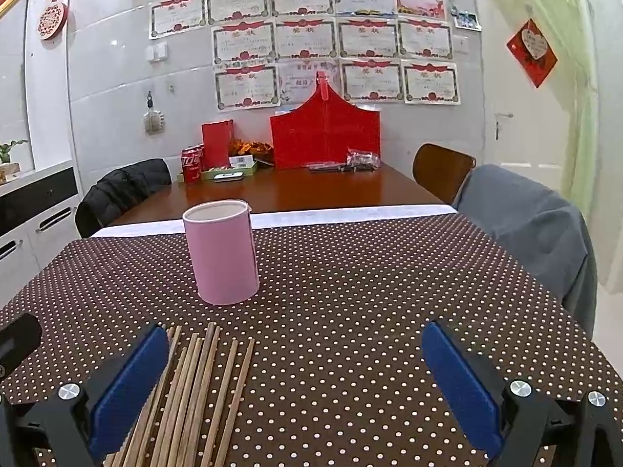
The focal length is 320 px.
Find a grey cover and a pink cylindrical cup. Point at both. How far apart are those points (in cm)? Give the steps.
Grey cover: at (528, 218), depth ≈ 48.1 cm
Pink cylindrical cup: at (218, 227), depth ≈ 33.7 cm
Gap in the image plane ≈ 52.6 cm
Depth gap = 48.1 - 33.7 = 14.4 cm
Total distance = √(gap in the image plane² + depth gap²) = √(52.6² + 14.4²) = 54.5 cm
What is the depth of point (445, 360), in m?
0.089
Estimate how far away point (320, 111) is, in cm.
109.2
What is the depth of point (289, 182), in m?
0.936
